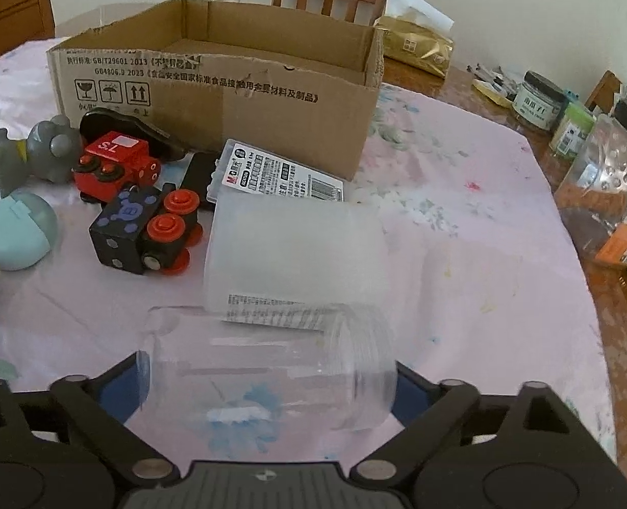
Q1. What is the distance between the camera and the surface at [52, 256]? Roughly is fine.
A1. Its depth is about 7 inches.

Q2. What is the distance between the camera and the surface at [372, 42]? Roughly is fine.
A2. Its depth is about 16 inches.

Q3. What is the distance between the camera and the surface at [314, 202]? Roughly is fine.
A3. Its depth is about 8 inches.

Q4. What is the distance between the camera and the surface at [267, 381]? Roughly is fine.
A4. Its depth is about 4 inches.

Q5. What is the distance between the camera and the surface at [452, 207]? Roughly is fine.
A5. Its depth is about 11 inches.

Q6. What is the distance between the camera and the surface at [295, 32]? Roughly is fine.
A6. Its depth is about 16 inches.

